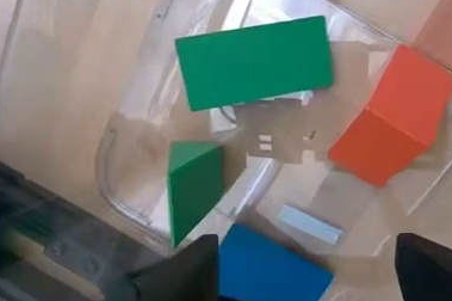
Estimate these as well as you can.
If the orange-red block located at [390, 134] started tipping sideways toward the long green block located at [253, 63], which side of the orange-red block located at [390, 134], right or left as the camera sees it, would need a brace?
left
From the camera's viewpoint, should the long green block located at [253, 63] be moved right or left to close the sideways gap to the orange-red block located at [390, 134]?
right
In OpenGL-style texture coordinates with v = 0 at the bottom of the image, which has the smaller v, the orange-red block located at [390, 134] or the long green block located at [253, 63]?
the orange-red block
